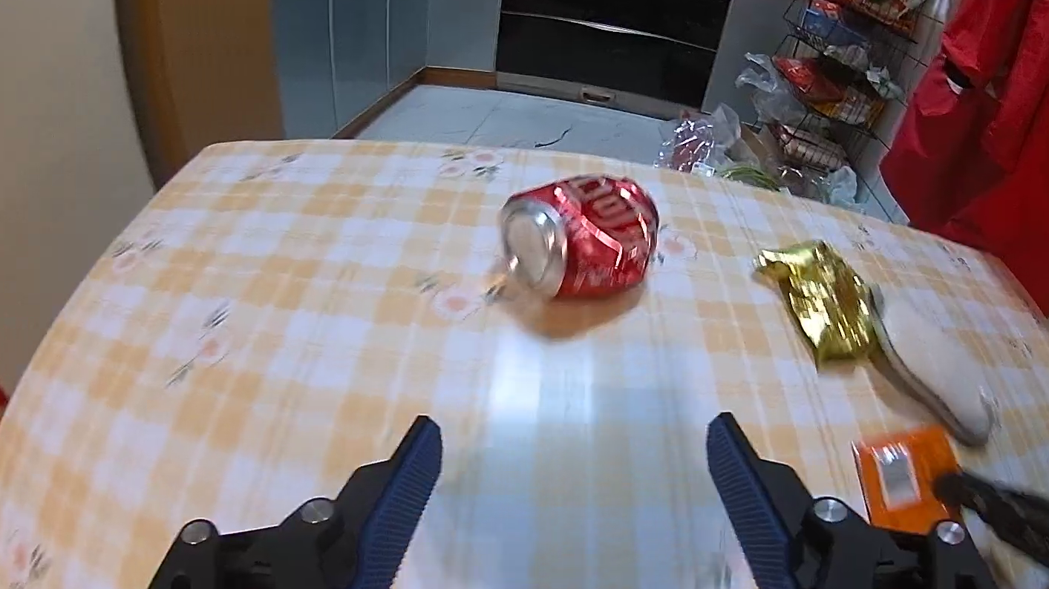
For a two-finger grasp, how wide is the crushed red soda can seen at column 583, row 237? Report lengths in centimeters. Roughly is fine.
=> Somewhere near 10 centimeters.
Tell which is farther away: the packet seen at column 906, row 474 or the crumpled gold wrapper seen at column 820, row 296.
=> The crumpled gold wrapper is further away.
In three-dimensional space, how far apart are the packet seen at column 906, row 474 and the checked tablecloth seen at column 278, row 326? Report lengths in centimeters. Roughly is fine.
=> Around 40 centimeters, point to point.
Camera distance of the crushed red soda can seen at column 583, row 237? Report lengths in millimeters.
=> It's about 274 millimeters away.
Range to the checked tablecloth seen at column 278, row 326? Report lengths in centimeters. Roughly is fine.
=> Maybe 24 centimeters.
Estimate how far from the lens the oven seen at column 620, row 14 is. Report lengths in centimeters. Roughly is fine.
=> 157 centimeters or so.
